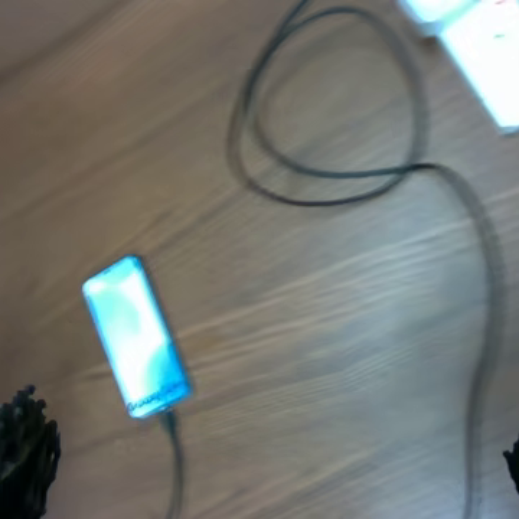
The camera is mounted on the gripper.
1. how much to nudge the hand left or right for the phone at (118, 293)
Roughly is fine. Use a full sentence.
I need to move sideways to line up with the phone, and the move is 19 centimetres to the left.
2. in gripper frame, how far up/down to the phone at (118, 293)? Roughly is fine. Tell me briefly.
Move 17 centimetres down.
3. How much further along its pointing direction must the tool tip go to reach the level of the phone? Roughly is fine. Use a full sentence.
Only counting the approach direction, the phone is forward of the fingertip plane by 36 centimetres.
